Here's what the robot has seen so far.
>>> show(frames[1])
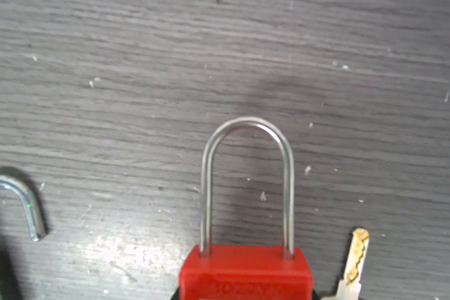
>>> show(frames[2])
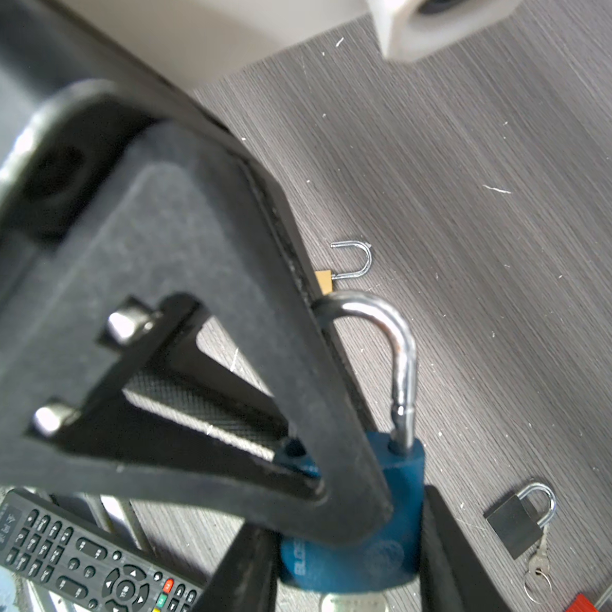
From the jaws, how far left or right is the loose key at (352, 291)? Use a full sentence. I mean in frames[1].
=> Measured sideways from the fingers, the position of the loose key at (352, 291) is 4.9 centimetres right.
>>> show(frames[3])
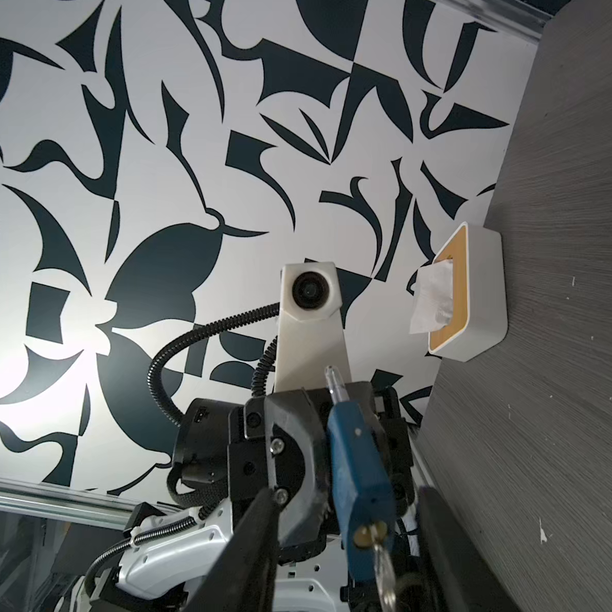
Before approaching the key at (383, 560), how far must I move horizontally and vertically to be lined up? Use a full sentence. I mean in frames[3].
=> For a straight-on approach to the key at (383, 560), shift the end effector 1.0 centimetres right and 1.2 centimetres down.
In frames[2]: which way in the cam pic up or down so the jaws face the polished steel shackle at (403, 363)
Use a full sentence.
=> Seen from the hand camera, aiming at the polished steel shackle at (403, 363) calls for a shift up.
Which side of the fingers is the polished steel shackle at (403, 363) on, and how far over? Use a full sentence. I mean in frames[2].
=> The left/right displacement of the polished steel shackle at (403, 363) relative to the tool tip is 1.4 centimetres right.
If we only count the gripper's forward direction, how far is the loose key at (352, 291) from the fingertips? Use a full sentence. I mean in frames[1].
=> Projected onto the approach axis, the distance from the fingertips to the loose key at (352, 291) comes to 1.2 centimetres.
